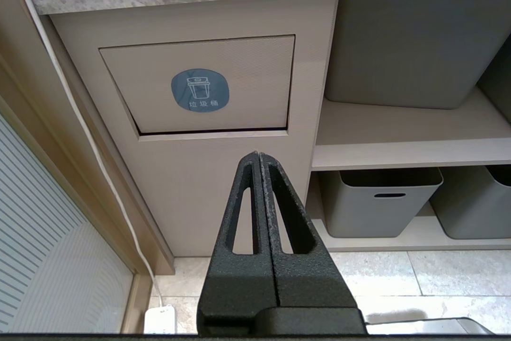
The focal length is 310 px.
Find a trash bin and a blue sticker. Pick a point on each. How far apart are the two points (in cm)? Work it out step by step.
Trash bin: at (374, 198), depth ≈ 82.8 cm
Blue sticker: at (199, 84), depth ≈ 53.2 cm
Gap in the image plane ≈ 49.2 cm
Depth gap = 82.8 − 53.2 = 29.6 cm
Total distance = √(gap in the image plane² + depth gap²) = √(49.2² + 29.6²) = 57.4 cm
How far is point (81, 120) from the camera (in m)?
0.499
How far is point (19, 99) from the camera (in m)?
0.457
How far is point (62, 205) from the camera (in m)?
0.592
